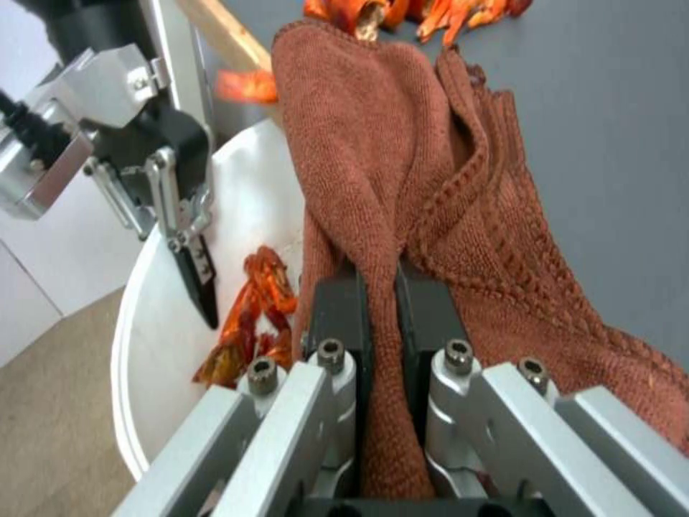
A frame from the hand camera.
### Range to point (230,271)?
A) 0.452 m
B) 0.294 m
B

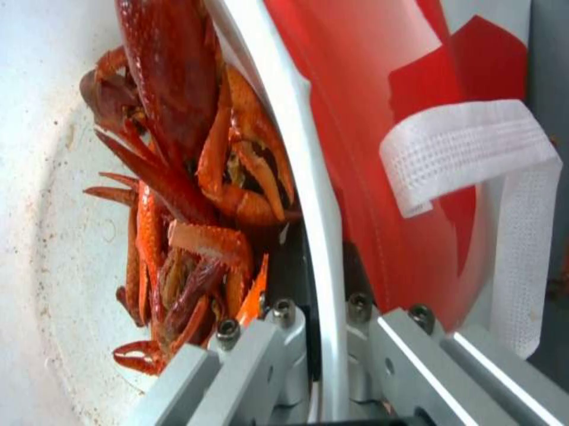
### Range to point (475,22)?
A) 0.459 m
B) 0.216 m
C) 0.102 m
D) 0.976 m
B

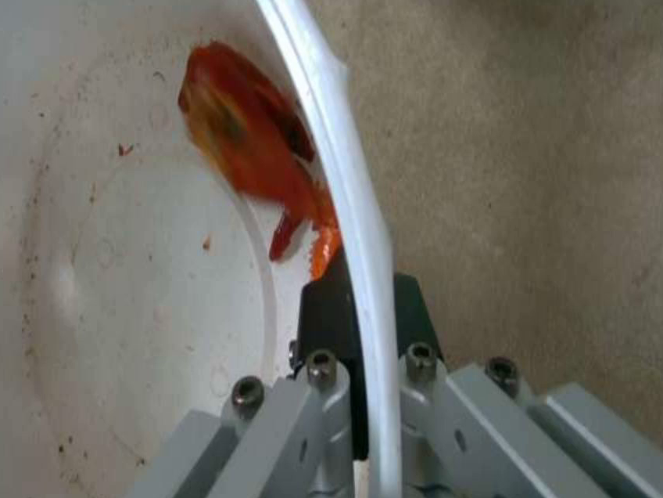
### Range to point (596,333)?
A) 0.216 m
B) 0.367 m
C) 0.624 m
C

